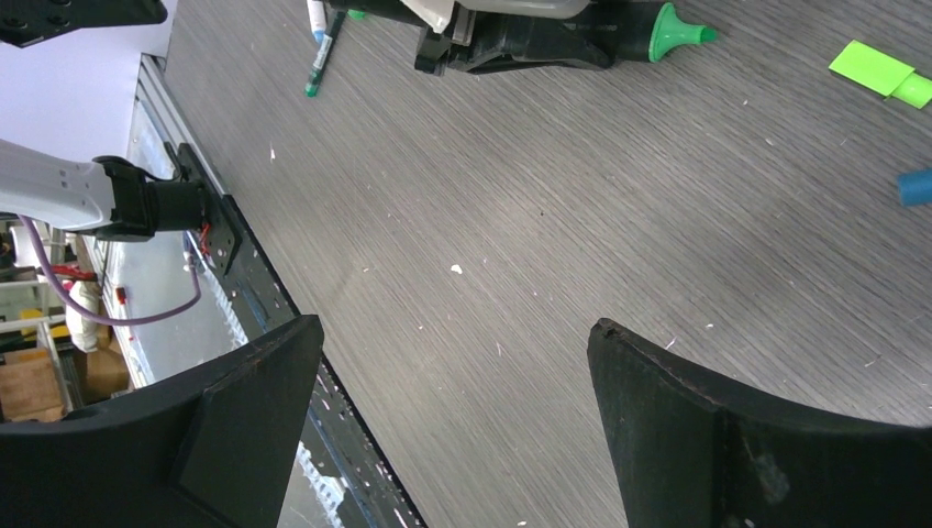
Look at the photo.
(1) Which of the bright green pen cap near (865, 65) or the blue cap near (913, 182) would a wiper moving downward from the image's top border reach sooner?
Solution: The bright green pen cap
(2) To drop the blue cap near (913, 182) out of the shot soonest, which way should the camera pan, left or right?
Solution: Left
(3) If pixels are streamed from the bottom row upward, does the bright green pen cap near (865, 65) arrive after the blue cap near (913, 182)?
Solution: Yes
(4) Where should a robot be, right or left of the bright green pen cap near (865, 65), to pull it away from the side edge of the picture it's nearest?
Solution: Left
